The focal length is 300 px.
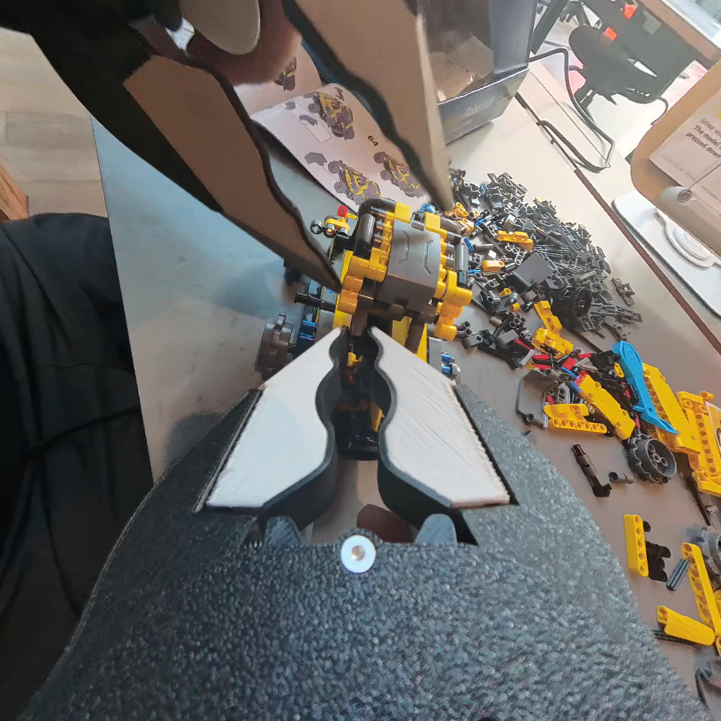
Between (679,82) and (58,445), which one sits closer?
(58,445)

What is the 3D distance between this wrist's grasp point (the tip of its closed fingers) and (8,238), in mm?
362

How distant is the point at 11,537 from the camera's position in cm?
19.4

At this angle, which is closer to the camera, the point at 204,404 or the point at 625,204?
the point at 204,404

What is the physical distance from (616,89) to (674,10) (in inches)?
28.32

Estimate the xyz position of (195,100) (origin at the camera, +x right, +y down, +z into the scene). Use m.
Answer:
(-0.052, -0.082, 0.096)

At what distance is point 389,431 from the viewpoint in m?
0.081

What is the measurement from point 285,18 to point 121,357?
0.952ft

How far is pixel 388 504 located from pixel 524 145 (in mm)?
560

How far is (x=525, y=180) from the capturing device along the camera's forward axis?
0.402 meters

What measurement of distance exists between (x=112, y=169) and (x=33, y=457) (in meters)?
0.217

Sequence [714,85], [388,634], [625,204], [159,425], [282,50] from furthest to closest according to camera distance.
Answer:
1. [625,204]
2. [714,85]
3. [159,425]
4. [282,50]
5. [388,634]

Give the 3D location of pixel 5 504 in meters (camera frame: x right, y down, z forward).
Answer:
(-0.226, 0.092, 0.193)

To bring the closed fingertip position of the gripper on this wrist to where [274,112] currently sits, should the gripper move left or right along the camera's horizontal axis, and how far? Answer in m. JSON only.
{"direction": "left", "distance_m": 0.081}

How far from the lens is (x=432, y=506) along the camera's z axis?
2.56 inches

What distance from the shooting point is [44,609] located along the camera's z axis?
19.8 cm

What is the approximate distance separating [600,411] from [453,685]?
0.295 meters

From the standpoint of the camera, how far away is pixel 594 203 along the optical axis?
0.432 m

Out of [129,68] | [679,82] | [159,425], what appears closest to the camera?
[129,68]

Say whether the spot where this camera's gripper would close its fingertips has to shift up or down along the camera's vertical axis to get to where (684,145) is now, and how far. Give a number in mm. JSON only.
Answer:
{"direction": "up", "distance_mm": 219}

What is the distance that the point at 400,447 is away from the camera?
3.01 inches

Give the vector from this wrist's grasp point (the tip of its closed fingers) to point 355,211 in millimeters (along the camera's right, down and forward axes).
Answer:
(-5, -126, 131)

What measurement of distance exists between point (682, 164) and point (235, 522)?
52.6 centimetres

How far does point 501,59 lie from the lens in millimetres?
339

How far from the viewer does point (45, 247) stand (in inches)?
11.30

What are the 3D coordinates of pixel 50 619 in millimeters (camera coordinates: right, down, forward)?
(-204, 171, 199)

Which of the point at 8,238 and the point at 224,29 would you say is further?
the point at 8,238
